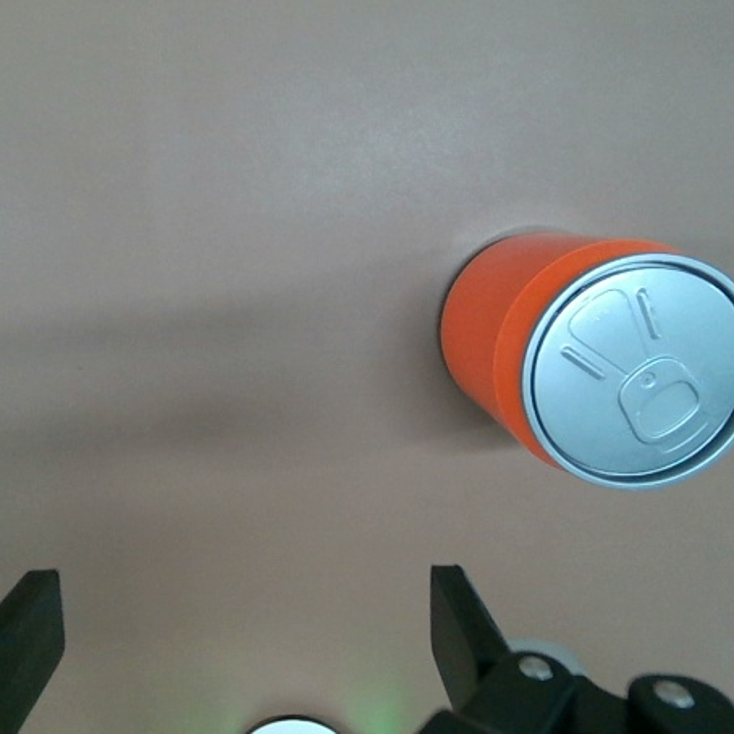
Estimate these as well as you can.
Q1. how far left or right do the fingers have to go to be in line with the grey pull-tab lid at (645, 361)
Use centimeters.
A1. right: 25.6 cm

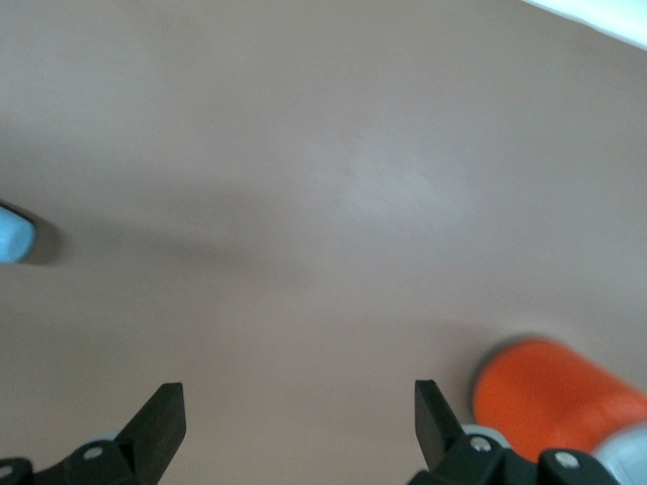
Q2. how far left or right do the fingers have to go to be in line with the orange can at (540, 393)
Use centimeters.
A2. right: 26.6 cm

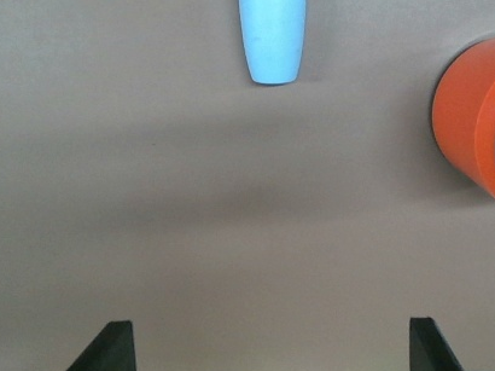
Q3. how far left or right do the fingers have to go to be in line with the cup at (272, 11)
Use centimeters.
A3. left: 2.0 cm

